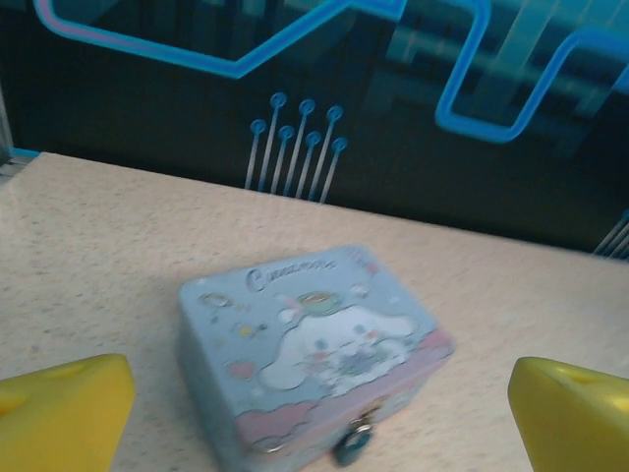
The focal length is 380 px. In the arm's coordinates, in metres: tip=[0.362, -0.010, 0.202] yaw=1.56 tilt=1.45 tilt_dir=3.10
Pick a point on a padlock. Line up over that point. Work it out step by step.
Padlock: at (351, 444)
Where the gripper would land: below the image
Offset right in the image ~ 0.066 m
Offset up in the image ~ 0.074 m
Image right, in the arm's axes = (cos(yaw), sin(yaw)) = (cos(1.56), sin(1.56)) = (0.011, 1.000)
Image up, in the arm's axes = (-sin(yaw), cos(yaw)) = (-1.000, 0.011)
Move = offset right * image right + offset up * image up = 0.066 * (0.011, 1.000) + 0.074 * (-1.000, 0.011) = (-0.073, 0.067) m
New position = tip + move = (0.362, -0.010) + (-0.073, 0.067) = (0.289, 0.057) m
Length of the move = sqrt((-0.073)**2 + 0.067**2) = 0.099 m
Already lined up (within 0.02 m)? 0.099 >= 0.02, so no
